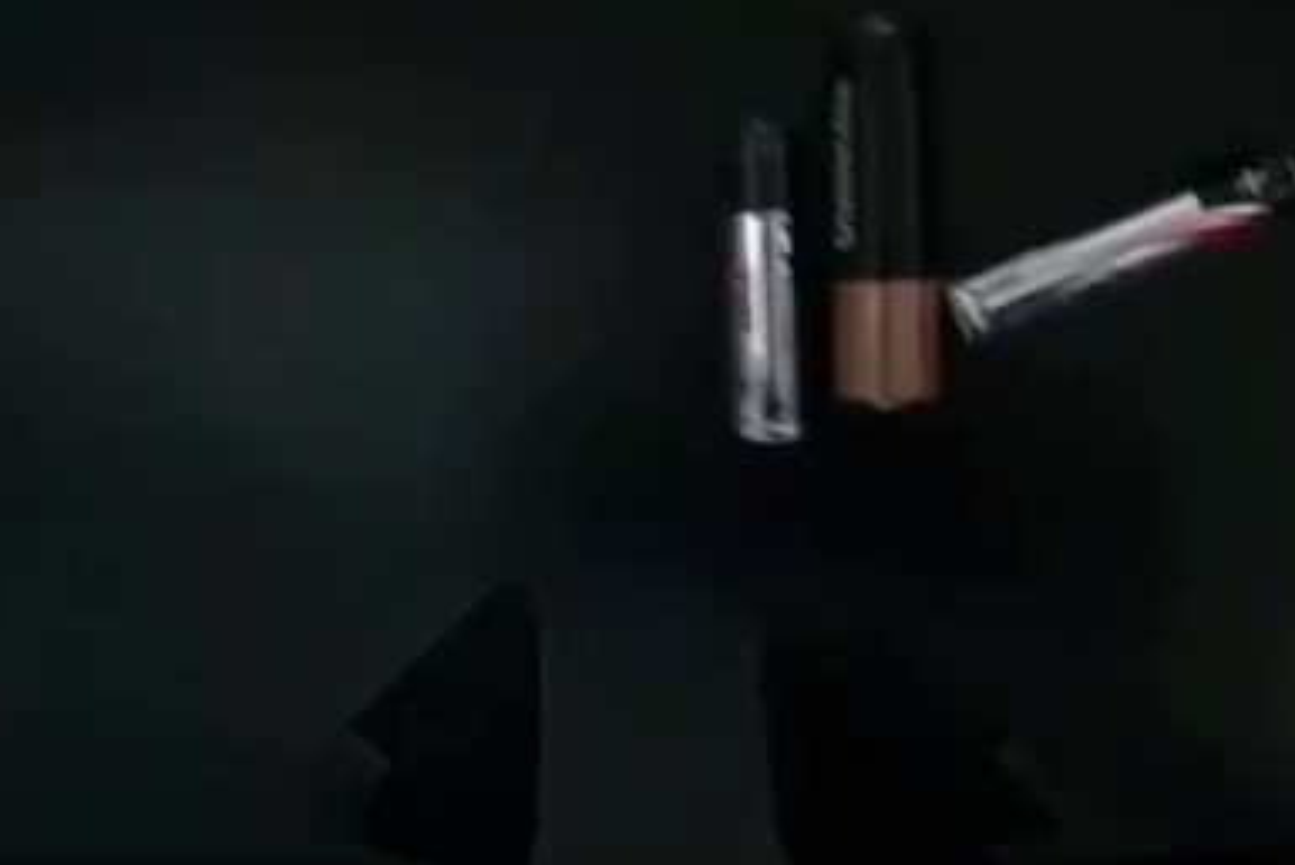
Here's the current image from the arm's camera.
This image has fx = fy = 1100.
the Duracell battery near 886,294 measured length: 5.5 centimeters
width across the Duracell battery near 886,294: 1.3 centimeters
